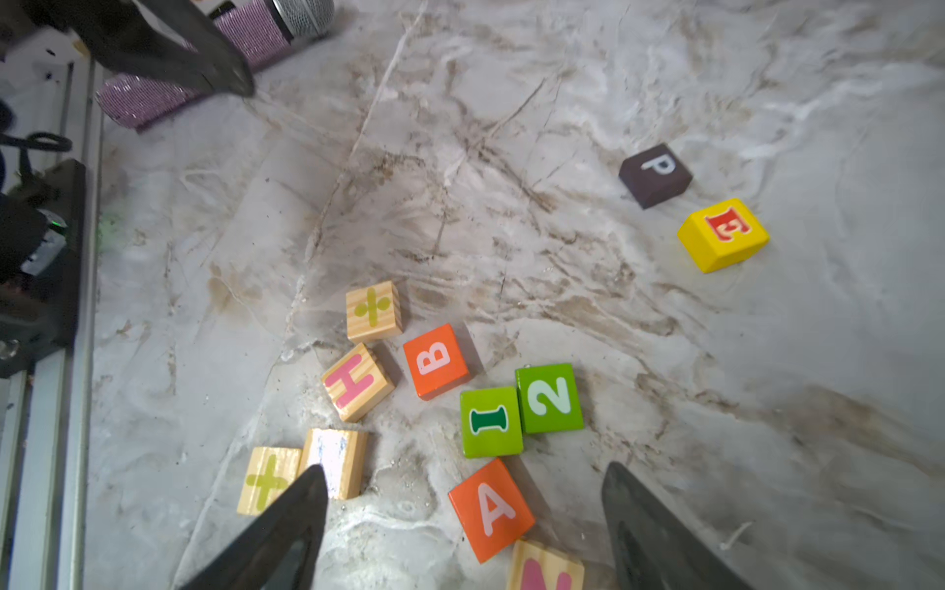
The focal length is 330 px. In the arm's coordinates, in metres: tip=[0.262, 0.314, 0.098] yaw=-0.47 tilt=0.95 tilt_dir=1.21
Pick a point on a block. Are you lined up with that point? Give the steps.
Block: pixel (490, 507)
Spot straight below the gripper: (488, 479)
Error right in the image: about 0.001 m
Error up in the image: about -0.011 m
Image right, in the arm's axes = (cos(yaw), sin(yaw)) = (cos(-0.47), sin(-0.47)) = (0.892, -0.453)
Image up, in the arm's axes = (-sin(yaw), cos(yaw)) = (0.453, 0.892)
Move = error right * image right + error up * image up = 0.001 * (0.892, -0.453) + (-0.011) * (0.453, 0.892) = (-0.004, -0.010) m
Goal = tip + move = (0.262, 0.314) + (-0.004, -0.010) = (0.258, 0.304) m
Length of the move = sqrt((-0.004)^2 + (-0.010)^2) = 0.011 m
Lined up (within 0.02 m)? 0.011 < 0.02, so yes
